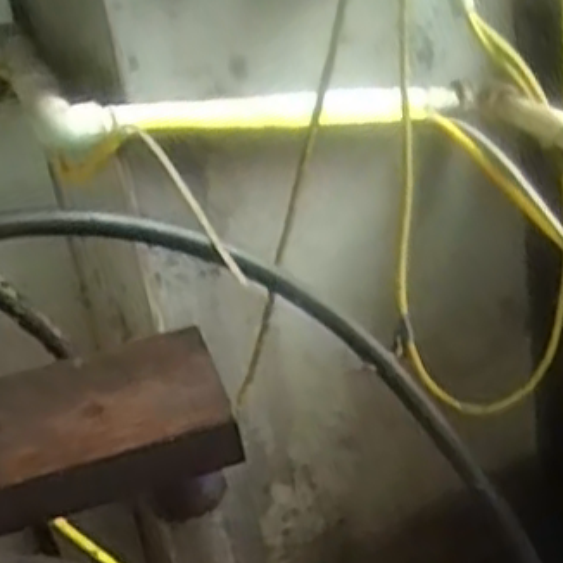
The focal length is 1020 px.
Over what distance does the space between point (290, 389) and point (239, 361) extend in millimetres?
71

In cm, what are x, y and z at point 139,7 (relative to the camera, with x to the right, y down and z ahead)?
(-10.6, -20.4, 76.3)

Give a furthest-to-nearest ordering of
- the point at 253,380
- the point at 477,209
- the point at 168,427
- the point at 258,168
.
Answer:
the point at 477,209
the point at 253,380
the point at 258,168
the point at 168,427

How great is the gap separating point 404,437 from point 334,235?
0.272 metres

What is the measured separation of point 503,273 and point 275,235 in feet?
0.975

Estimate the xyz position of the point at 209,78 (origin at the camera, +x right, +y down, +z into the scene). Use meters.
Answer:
(-0.057, -0.161, 0.810)

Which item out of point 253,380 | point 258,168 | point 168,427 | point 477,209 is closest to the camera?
point 168,427

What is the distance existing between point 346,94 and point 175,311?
231 millimetres

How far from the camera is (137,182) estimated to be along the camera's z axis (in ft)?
2.662

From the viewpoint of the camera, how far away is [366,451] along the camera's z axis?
3.362ft

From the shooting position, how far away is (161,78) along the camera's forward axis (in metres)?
0.796

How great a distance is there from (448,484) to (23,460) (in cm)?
59.0

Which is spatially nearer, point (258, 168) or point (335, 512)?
point (258, 168)

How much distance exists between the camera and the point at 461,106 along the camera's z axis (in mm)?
892

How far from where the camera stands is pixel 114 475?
2.023 feet

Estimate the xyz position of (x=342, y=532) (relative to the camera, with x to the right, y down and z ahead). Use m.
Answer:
(0.065, 0.266, 1.071)

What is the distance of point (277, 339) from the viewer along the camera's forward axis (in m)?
0.898

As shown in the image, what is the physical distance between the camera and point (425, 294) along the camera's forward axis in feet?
3.335

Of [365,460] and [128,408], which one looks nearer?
[128,408]

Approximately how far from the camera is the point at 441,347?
3.426 feet

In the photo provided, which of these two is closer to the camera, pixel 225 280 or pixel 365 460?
pixel 225 280

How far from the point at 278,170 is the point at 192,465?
277mm

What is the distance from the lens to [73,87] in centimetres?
82.8
